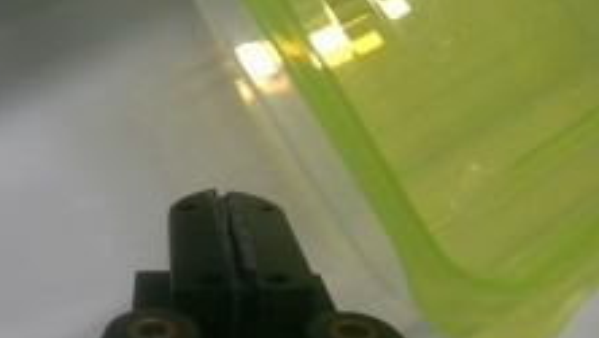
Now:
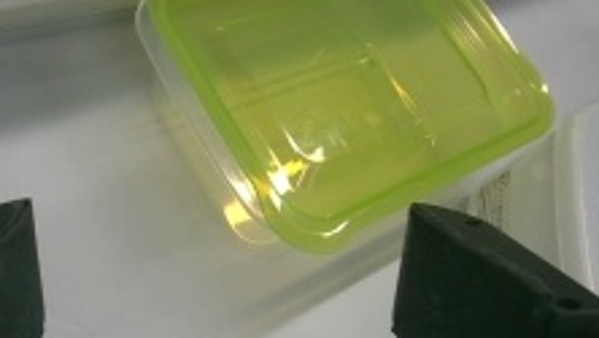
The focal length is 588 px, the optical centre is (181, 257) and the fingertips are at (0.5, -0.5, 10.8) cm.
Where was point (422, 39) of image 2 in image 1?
out of view
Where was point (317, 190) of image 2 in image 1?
[481, 215]
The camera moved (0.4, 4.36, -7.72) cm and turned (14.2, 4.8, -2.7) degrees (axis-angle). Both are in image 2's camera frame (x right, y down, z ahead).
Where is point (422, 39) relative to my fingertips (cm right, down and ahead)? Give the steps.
In image 1: out of view, so can't triangulate
Estimated depth ≈ 24.2 cm
Right of the camera = (x - centre x) * depth / focal length = (422 - 181) * 24.2 / 588 = 9.9 cm
Down from the camera = (y - centre y) * depth / focal length = (39 - 257) * 24.2 / 588 = -9.0 cm
Offset = (right, down, depth) - fingertips = (9.9, -9.0, 24.2) - (0.5, -0.5, 10.8) = (9.4, -8.5, 13.4) cm
Is that point where the fingertips would close? no
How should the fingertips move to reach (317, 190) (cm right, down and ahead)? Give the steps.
In image 1: (481, 215)
Lens distortion: small
Without the rotation = (481, 215) rotated by (-14.2, -4.8, 2.7) degrees = (423, 374)
Shift in y = 374 - 190 = 184 px
Pixels from centre = 374 - 257 = 117 px
Depth = (focal length * move down - pixels from centre * move ahead) / shift = (588 * 4.36 - 117 * (-7.72)) / 184 = (2563.68 - (-903.24)) / 184 = 3466.92 / 184 = 18.8 cm
Right of the camera = (x - centre x) * depth / focal length = (317 - 181) * 18.8 / 588 = 4.3 cm
Down from the camera = (y - centre y) * depth / focal length = (190 - 257) * 18.8 / 588 = -2.1 cm
Offset = (right, down, depth) - fingertips = (4.3, -2.1, 18.8) - (0.5, -0.5, 10.8) = (3.8, -1.6, 8.0) cm
Is that point where the fingertips would close? no
